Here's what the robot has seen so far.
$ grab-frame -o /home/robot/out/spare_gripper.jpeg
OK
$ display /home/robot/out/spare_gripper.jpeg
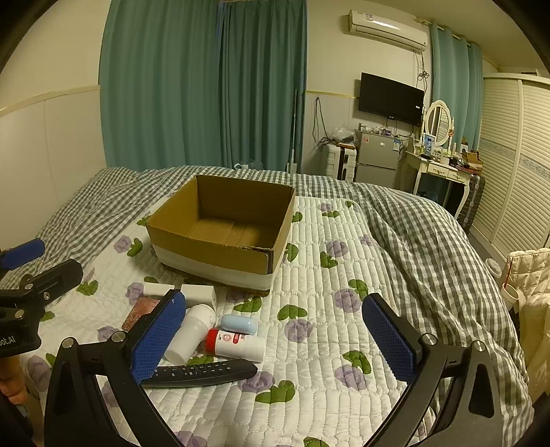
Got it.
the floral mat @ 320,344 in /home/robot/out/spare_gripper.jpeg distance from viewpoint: 26 centimetres
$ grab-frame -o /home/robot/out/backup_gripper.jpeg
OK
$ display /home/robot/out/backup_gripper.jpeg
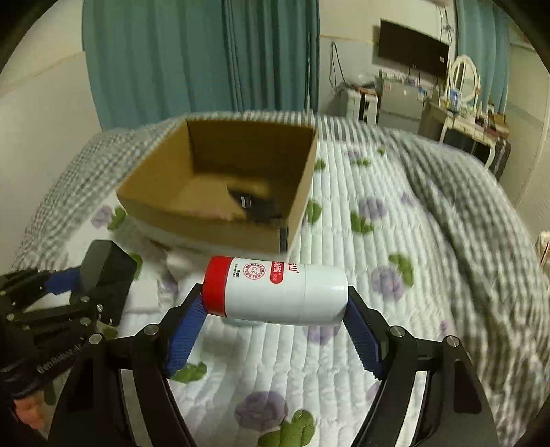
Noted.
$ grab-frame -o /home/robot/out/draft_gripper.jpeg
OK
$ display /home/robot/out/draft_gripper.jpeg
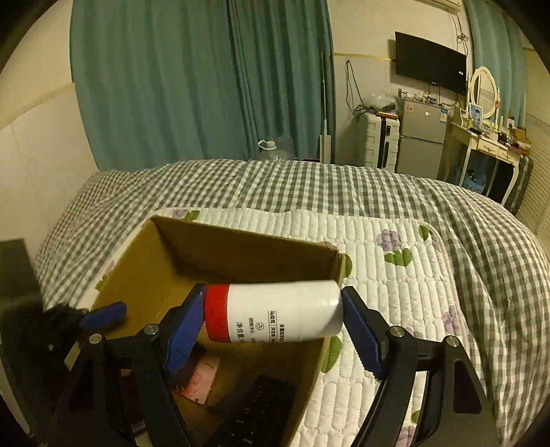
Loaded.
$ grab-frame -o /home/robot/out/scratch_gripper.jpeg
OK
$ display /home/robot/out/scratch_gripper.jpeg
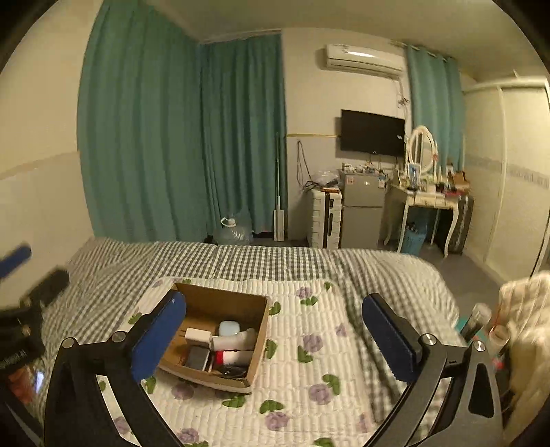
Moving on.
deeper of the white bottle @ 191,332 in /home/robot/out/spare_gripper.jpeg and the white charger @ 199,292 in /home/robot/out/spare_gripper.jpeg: the white charger
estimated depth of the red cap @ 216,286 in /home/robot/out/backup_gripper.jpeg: 10 centimetres
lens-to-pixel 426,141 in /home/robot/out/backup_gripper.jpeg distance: 43 centimetres
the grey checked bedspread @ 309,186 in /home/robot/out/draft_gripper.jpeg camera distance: 40 centimetres
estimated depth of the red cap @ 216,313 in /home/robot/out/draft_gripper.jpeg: 10 centimetres
